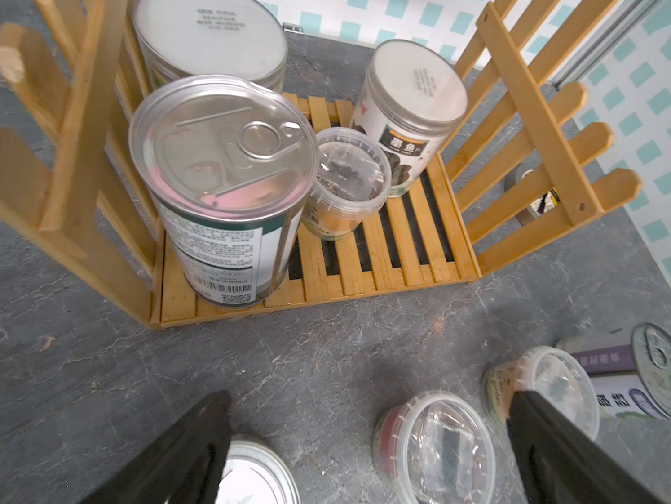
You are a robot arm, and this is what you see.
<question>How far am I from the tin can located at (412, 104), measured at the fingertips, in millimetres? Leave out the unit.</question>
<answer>195</answer>
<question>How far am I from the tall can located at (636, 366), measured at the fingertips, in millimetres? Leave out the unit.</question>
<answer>278</answer>
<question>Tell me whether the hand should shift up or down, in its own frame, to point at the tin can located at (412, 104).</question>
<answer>up</answer>
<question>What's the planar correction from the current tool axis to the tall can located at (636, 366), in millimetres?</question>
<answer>right: 225; down: 113</answer>
